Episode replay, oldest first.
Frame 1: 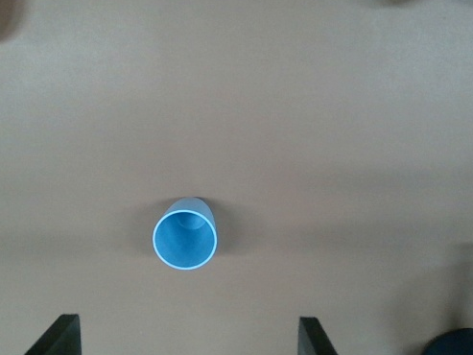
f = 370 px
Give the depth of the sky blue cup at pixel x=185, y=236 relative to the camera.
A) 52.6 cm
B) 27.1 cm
A)
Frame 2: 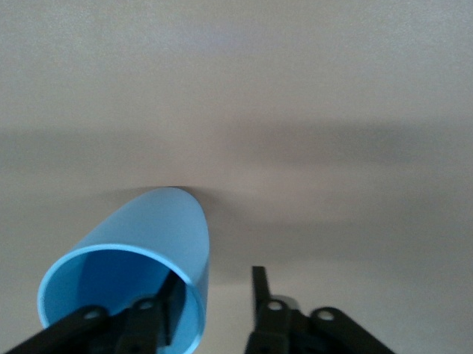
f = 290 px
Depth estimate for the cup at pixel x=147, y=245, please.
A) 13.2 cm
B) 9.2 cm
A)
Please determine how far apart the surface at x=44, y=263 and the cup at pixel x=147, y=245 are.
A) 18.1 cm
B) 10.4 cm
A)
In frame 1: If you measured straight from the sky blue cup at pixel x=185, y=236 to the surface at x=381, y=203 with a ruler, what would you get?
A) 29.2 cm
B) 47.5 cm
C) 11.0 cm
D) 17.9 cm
A)
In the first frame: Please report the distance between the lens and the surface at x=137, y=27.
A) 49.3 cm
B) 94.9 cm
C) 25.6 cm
A)
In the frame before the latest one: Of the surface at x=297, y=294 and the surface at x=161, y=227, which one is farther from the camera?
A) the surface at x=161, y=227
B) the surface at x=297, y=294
B)
